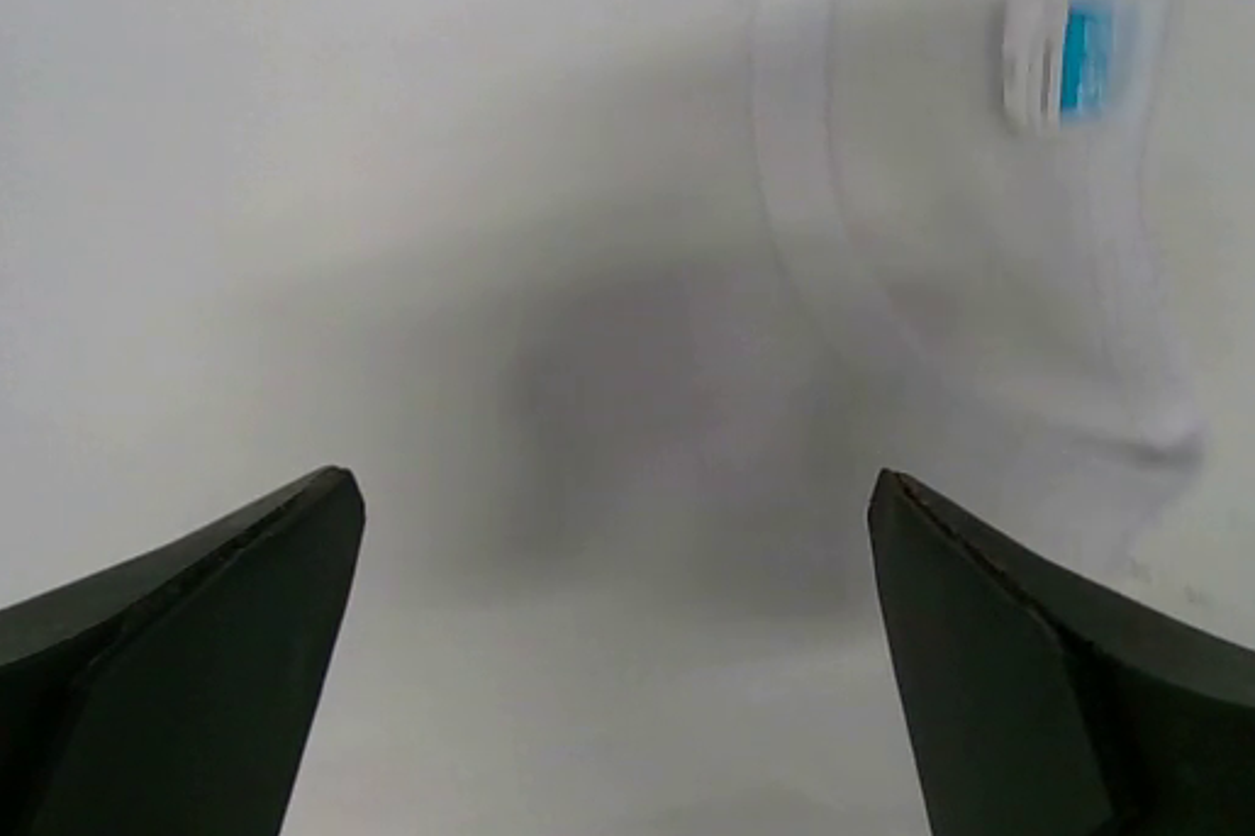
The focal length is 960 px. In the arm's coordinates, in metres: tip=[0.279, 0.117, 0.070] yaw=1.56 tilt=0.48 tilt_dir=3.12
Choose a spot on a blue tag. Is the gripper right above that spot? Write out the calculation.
Blue tag: pixel (1088, 28)
Going straight down, the gripper lands at: (623, 358)
Gap right in the picture ≈ 0.087 m
Gap up in the picture ≈ 0.067 m
Picture right, in the arm's axes = (cos(yaw), sin(yaw)) = (cos(1.56), sin(1.56)) = (0.011, 1.000)
Picture up, in the arm's axes = (-sin(yaw), cos(yaw)) = (-1.000, 0.011)
Move = gap right × picture right + gap up × picture up = 0.087 × (0.011, 1.000) + 0.067 × (-1.000, 0.011) = (-0.066, 0.088) m
Target = tip + move = (0.279, 0.117) + (-0.066, 0.088) = (0.213, 0.205) m
Distance to move = √((-0.066)² + 0.088²) = 0.110 m
Lined up (within 0.02 m)? 0.110 ≥ 0.02, so no
